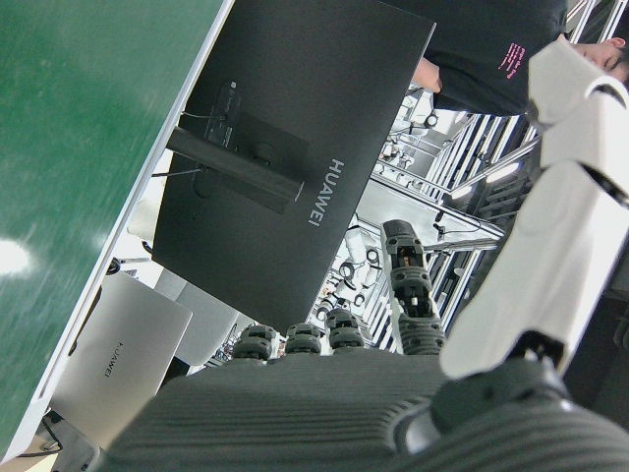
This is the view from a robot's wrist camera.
Q1. hey which is further back, pixel column 337, row 453 or pixel column 280, row 204
A1. pixel column 280, row 204

Q2. What's the z-distance of pixel column 307, row 122 from the camera?
A2. 66.7 centimetres

Q3. Is pixel column 137, row 257 or is pixel column 385, row 68 the farther one from the camera?
A3. pixel column 137, row 257

Q4. What depth does the camera see pixel column 163, row 298 at?
A4. 85.3 centimetres

Q5. How far back from the lens is pixel column 182, row 221?
A5. 78.0 centimetres

